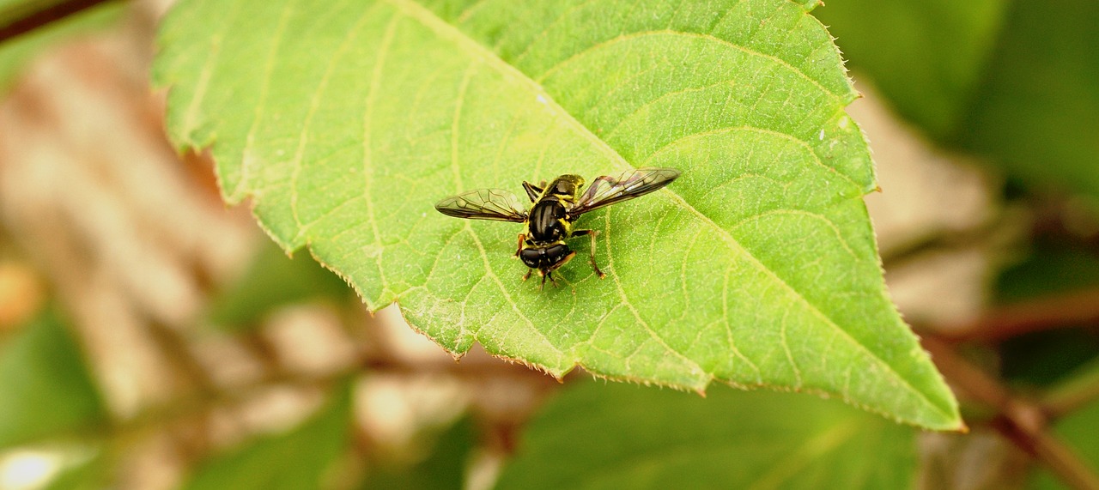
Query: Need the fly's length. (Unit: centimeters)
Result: It comes to about 1.8 centimetres.
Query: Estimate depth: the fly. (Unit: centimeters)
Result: The fly sits about 8.9 centimetres away.
